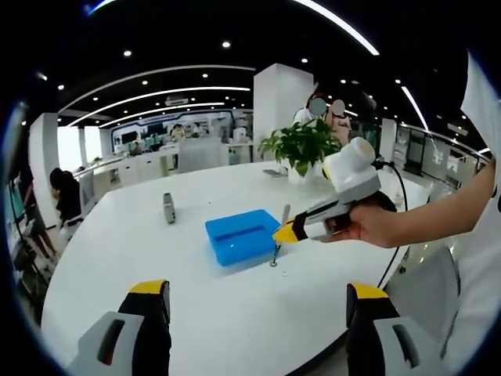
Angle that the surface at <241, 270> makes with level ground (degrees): 0 degrees
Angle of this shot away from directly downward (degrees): 69 degrees
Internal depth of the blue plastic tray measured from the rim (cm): 4.8 cm
